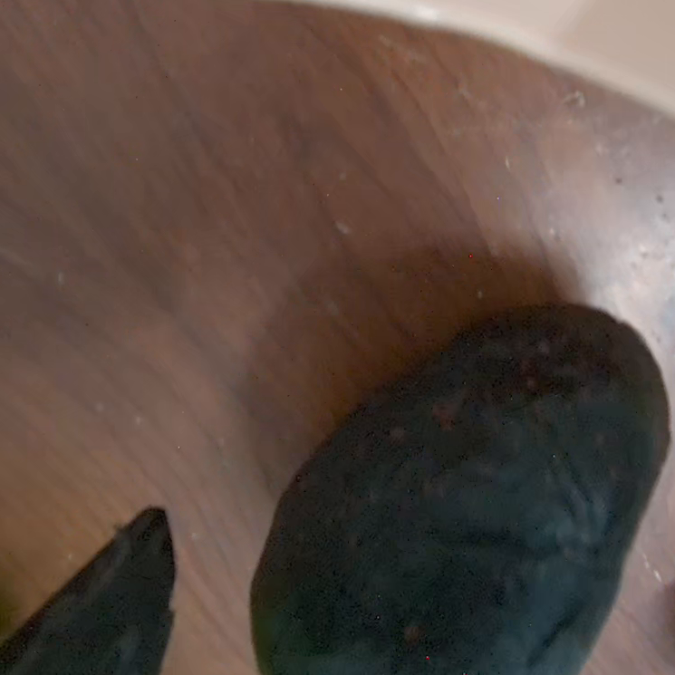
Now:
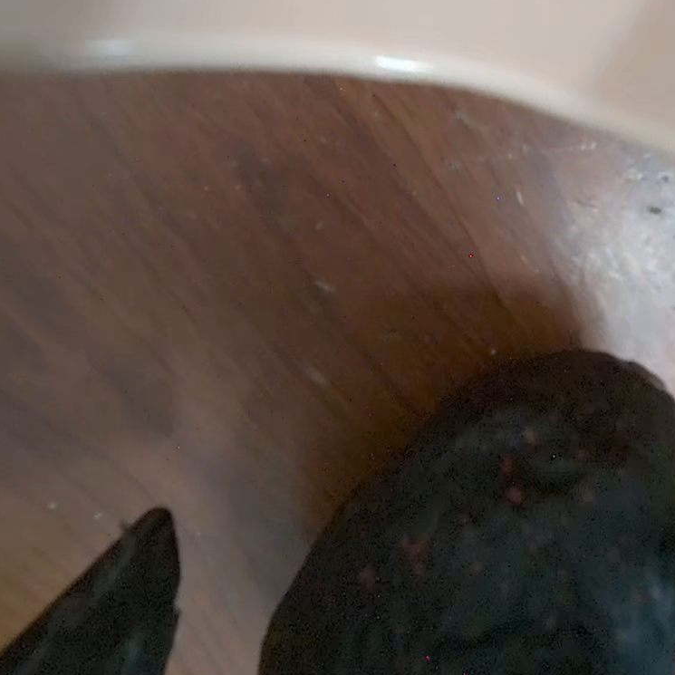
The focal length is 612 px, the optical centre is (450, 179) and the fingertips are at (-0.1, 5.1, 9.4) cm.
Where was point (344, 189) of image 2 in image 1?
[364, 147]
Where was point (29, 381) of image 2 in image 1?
[90, 297]
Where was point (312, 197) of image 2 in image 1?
[337, 152]
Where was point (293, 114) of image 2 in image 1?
[325, 81]
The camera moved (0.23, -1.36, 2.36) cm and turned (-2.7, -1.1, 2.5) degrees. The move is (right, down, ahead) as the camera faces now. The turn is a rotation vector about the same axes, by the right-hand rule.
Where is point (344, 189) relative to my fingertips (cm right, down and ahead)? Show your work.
In image 1: (364, 147)
Lens distortion: small
With the camera's turn undone = (364, 147) rotated by (2.7, 1.1, -2.5) degrees = (374, 122)
Parallax in y = 122 - 189 = -67 px
Pixels from centre = 122 - 179 = -57 px
Depth = (focal length * move down - pixels from centre * move ahead) / parallax = (612 * (-1.36) - (-57) * 2.36) / (-67) = (-832.32 - (-134.52)) / (-67) = -697.8 / (-67) = 10.4 cm
Right of the camera = (x - centre x) * depth / focal length = (344 - 450) * 10.4 / 612 = -1.8 cm
Down from the camera = (y - centre y) * depth / focal length = (189 - 179) * 10.4 / 612 = 0.2 cm
From the fingertips = (right, down, depth) - fingertips = (-1.8, 0.2, 10.4) - (-0.1, 5.1, 9.4) = (-1.7, -4.9, 1.0) cm
Between the fingers? no
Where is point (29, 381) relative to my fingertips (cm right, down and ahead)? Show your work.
In image 1: (90, 297)
Lens distortion: small
With the camera's turn undone = (90, 297) rotated by (2.7, 1.1, -2.5) degrees = (113, 281)
Parallax in y = 281 - 381 = -100 px
Pixels from centre = 281 - 179 = 102 px
Depth = (focal length * move down - pixels from centre * move ahead) / parallax = (612 * (-1.36) - 102 * 2.36) / (-100) = (-832.32 - 240.72) / (-100) = -1073.04 / (-100) = 10.7 cm
Right of the camera ≈ -7.4 cm
Down from the camera ≈ 3.3 cm
From the fingertips = (right, down, depth) - fingertips = (-7.4, 3.3, 10.7) - (-0.1, 5.1, 9.4) = (-7.3, -1.8, 1.3) cm
Between the fingers? no
